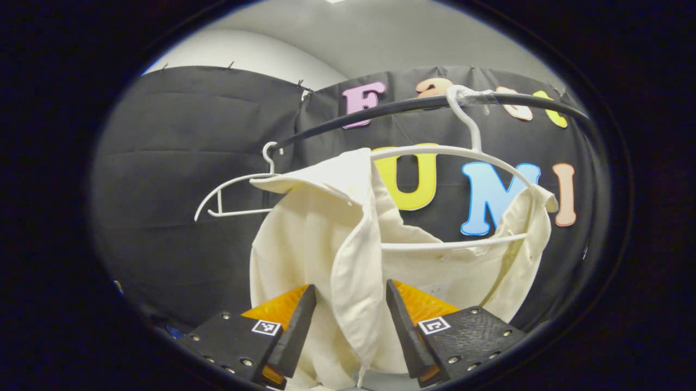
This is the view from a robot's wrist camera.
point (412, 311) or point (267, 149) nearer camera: point (412, 311)
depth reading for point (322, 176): 116 millimetres
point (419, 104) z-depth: 185 millimetres
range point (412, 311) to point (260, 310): 98 millimetres
